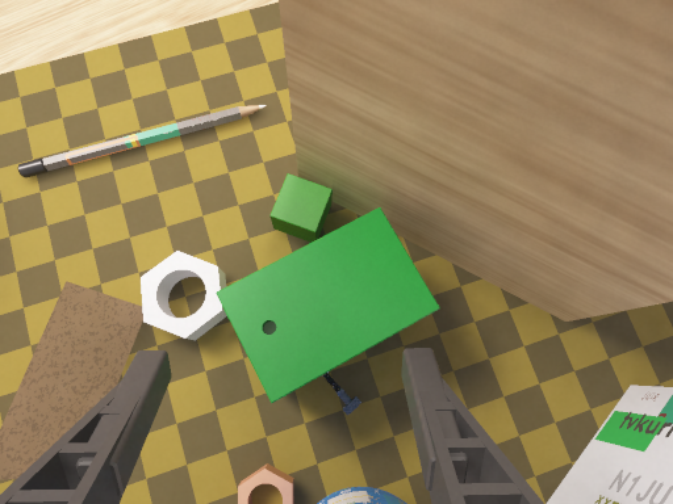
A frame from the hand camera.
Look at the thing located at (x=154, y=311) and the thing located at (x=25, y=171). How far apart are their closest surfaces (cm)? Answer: 7
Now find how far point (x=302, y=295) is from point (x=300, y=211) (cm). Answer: 6
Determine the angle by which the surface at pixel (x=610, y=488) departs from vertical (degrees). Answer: 0
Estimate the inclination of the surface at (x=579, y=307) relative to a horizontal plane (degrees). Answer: 90
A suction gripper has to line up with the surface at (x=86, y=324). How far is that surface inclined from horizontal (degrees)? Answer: 64
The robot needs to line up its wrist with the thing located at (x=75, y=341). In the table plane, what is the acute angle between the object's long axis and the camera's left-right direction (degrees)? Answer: 73
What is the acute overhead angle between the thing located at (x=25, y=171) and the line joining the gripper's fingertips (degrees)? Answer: 17
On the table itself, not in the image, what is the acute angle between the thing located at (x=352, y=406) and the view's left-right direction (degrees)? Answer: 49
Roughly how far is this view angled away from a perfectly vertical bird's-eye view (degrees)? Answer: 13
